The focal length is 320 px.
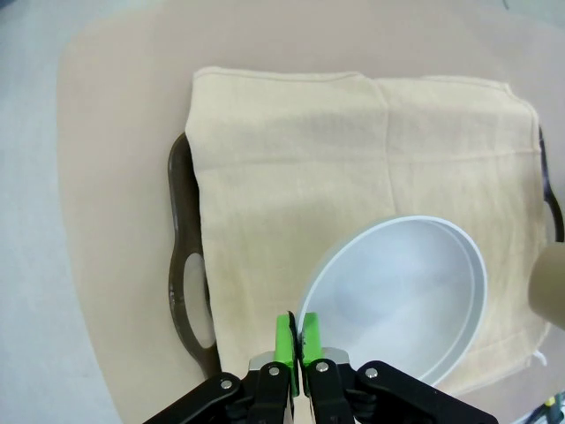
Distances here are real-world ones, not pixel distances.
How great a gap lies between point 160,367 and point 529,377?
0.547 meters

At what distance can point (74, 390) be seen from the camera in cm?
25.3

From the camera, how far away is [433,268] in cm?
16.3

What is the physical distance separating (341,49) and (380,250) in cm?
22.0

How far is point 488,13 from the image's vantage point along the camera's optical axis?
1.028ft

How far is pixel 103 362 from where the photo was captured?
257 mm

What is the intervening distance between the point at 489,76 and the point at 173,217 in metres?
0.404

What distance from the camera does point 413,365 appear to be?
0.171m

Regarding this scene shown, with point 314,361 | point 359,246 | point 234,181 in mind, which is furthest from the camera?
point 234,181

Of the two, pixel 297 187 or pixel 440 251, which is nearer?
pixel 440 251

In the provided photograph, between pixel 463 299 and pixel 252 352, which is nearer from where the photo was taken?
pixel 463 299

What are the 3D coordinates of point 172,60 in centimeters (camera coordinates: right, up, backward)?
(-9.4, 14.1, -25.2)

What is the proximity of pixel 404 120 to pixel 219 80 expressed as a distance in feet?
0.564

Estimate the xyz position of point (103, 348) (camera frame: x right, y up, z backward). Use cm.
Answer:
(-16.6, -12.3, -25.6)

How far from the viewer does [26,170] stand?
231mm

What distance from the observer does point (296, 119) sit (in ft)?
0.835

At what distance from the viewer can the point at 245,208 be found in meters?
0.261
